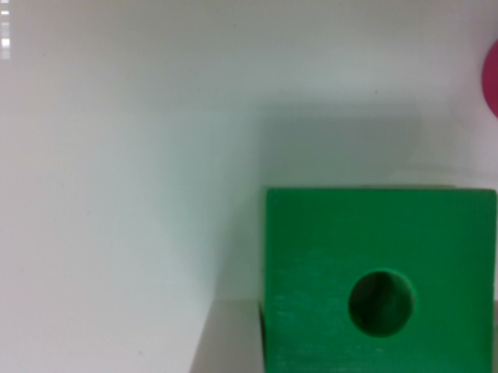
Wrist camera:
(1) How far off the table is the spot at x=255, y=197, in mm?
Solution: 0 mm
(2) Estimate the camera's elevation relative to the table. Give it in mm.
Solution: 152 mm
